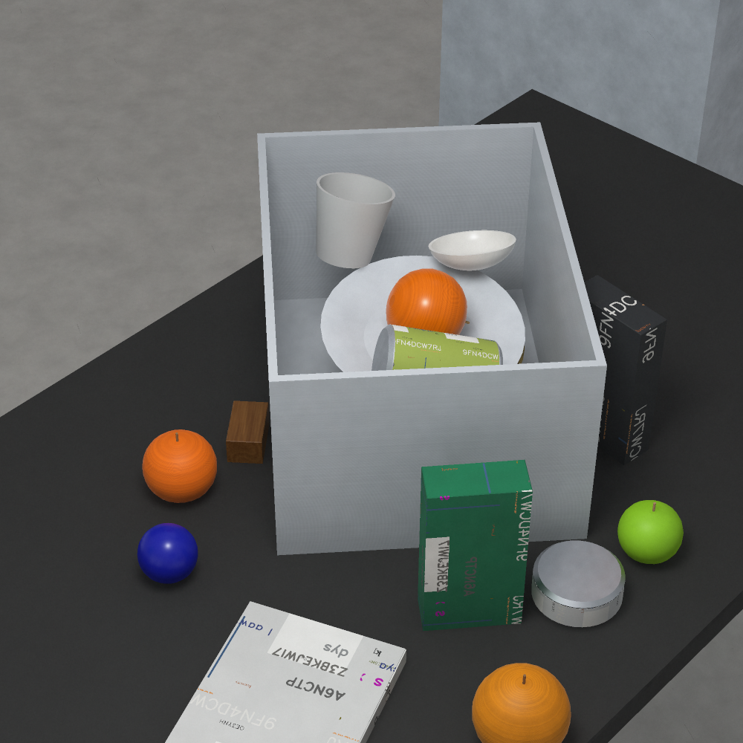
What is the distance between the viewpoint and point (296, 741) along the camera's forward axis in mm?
1491

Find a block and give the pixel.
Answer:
(247,432)

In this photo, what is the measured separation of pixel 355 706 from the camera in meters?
1.520

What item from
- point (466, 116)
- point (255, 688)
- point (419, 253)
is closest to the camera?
point (255, 688)

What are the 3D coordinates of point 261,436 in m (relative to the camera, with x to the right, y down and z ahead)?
(-0.111, 0.065, 1.763)

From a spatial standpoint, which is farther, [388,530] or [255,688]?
[388,530]

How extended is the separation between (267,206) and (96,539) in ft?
1.203

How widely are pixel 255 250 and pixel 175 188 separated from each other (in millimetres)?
264

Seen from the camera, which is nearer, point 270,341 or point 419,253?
point 270,341

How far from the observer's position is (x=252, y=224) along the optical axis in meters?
3.337

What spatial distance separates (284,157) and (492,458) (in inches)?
17.19

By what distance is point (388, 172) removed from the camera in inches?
73.81

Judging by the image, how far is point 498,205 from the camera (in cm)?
191.3

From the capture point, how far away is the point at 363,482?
1625 mm

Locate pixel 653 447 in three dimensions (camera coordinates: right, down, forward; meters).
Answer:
(0.289, 0.078, 1.796)

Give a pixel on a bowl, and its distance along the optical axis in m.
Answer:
(472,249), 1.821 m

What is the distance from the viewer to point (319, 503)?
1639 mm

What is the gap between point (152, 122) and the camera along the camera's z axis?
11.831 feet
